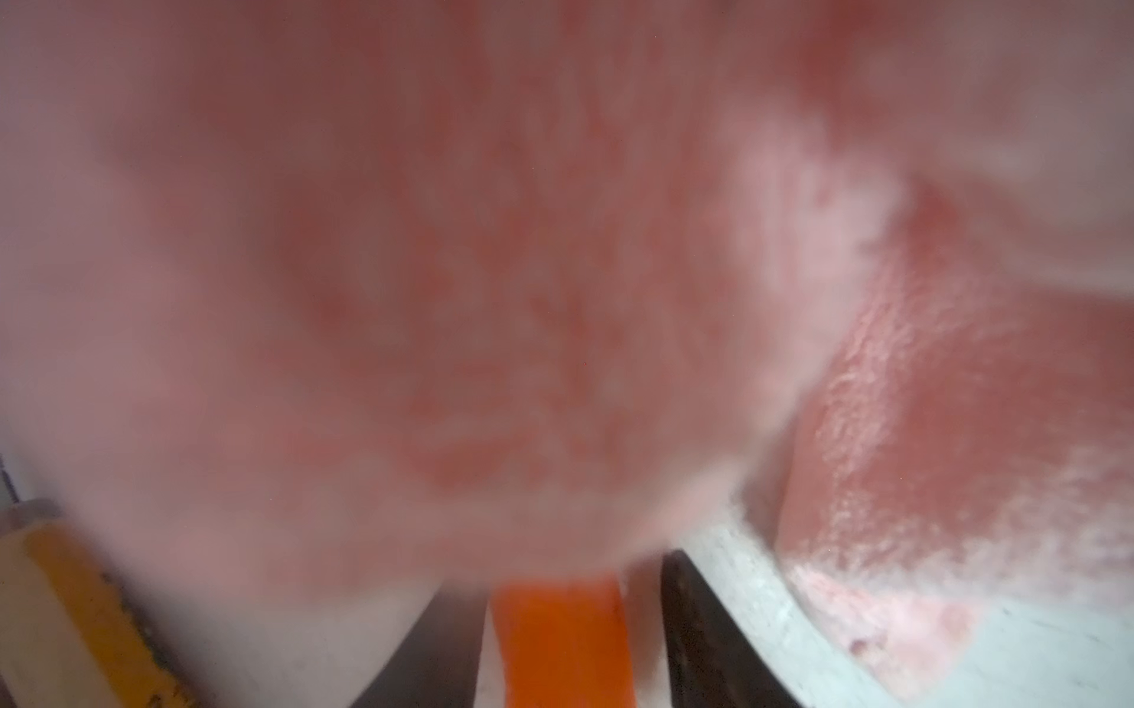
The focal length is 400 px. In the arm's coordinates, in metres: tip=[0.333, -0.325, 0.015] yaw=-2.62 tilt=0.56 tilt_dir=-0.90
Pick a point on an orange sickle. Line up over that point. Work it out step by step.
Orange sickle: at (561, 643)
Going straight down, the gripper lands at: (569, 572)
Error right in the picture ≈ -0.001 m
Error up in the picture ≈ -0.009 m
Picture right, in the arm's axes = (cos(yaw), sin(yaw)) = (cos(-2.62), sin(-2.62)) = (-0.867, -0.498)
Picture up, in the arm's axes = (-sin(yaw), cos(yaw)) = (0.498, -0.867)
Move = error right × picture right + error up × picture up = -0.001 × (-0.867, -0.498) + (-0.009) × (0.498, -0.867) = (-0.004, 0.008) m
Target = tip + move = (0.333, -0.325) + (-0.004, 0.008) = (0.329, -0.317) m
Length of the move = √((-0.004)² + 0.008²) = 0.009 m
Lined up to begin with (within 0.02 m)? 0.009 < 0.02, so yes
